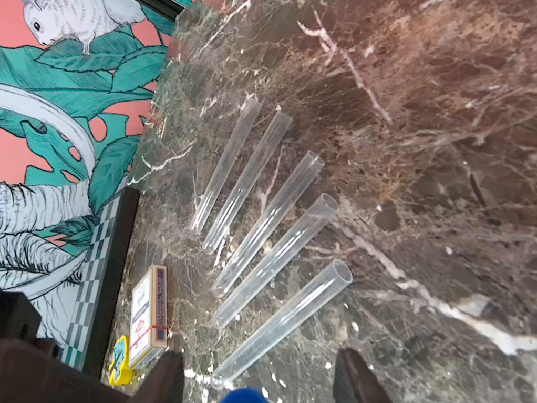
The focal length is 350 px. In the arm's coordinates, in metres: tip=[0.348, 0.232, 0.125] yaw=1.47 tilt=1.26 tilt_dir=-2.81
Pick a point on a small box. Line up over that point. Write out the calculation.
Small box: pixel (148, 306)
Spot straight below the gripper: (464, 381)
Gap right in the image ~ -0.312 m
Gap up in the image ~ 0.075 m
Image right, in the arm's axes = (cos(yaw), sin(yaw)) = (cos(1.47), sin(1.47)) = (0.101, 0.995)
Image up, in the arm's axes = (-sin(yaw), cos(yaw)) = (-0.995, 0.101)
Move = gap right * image right + gap up * image up = -0.312 * (0.101, 0.995) + 0.075 * (-0.995, 0.101) = (-0.106, -0.303) m
Goal = tip + move = (0.348, 0.232) + (-0.106, -0.303) = (0.242, -0.071) m
Length of the move = sqrt((-0.106)**2 + (-0.303)**2) = 0.321 m
Lined up before moving (within 0.02 m)? 0.321 >= 0.02, so no
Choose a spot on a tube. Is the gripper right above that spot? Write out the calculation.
Tube: pixel (309, 167)
Spot straight below the gripper: (464, 381)
Gap right in the image ~ -0.067 m
Gap up in the image ~ 0.129 m
Image right, in the arm's axes = (cos(yaw), sin(yaw)) = (cos(1.47), sin(1.47)) = (0.101, 0.995)
Image up, in the arm's axes = (-sin(yaw), cos(yaw)) = (-0.995, 0.101)
Move = gap right * image right + gap up * image up = -0.067 * (0.101, 0.995) + 0.129 * (-0.995, 0.101) = (-0.135, -0.054) m
Goal = tip + move = (0.348, 0.232) + (-0.135, -0.054) = (0.213, 0.178) m
Length of the move = sqrt((-0.135)**2 + (-0.054)**2) = 0.145 m
Lined up (within 0.02 m)? 0.145 >= 0.02, so no
